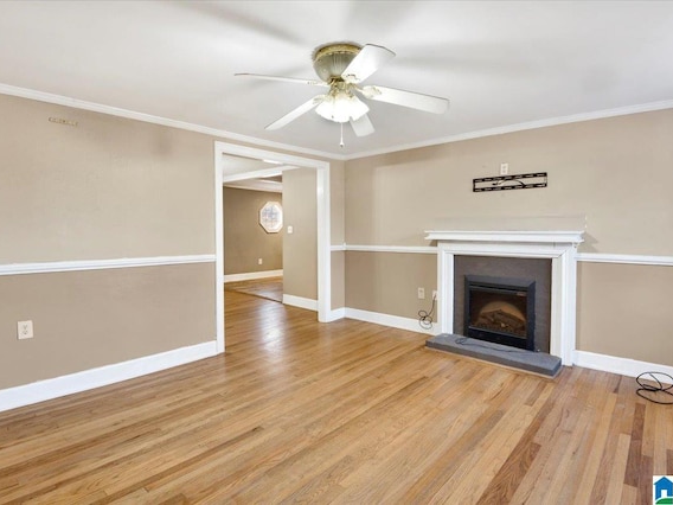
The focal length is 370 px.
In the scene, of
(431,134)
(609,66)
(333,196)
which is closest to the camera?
(609,66)

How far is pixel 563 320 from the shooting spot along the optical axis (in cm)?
327

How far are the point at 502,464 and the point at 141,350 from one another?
2986 mm

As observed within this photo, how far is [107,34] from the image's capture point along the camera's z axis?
197cm

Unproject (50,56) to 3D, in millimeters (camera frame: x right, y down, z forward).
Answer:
(-1677, -1153, 2216)

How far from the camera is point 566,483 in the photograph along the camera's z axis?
1804mm

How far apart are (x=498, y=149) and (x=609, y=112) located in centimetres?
96

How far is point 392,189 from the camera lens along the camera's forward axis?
4648mm

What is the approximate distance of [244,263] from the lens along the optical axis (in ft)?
30.1

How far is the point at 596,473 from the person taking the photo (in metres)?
1.86

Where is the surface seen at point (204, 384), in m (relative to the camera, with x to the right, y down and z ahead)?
(-1.09, 1.10, 3.08)

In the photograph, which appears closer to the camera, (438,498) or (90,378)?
(438,498)

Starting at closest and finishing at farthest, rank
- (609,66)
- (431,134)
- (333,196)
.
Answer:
1. (609,66)
2. (431,134)
3. (333,196)

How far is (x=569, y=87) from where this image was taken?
2589 millimetres

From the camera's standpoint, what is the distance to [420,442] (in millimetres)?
2190

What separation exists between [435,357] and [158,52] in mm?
3304

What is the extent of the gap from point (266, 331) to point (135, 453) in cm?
254

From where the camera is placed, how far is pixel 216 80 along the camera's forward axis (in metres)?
2.53

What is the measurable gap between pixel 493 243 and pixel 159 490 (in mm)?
3311

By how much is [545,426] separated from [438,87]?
242 cm

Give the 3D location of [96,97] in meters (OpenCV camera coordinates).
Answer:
(-1.83, -1.19, 2.88)

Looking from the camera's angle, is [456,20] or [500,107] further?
[500,107]
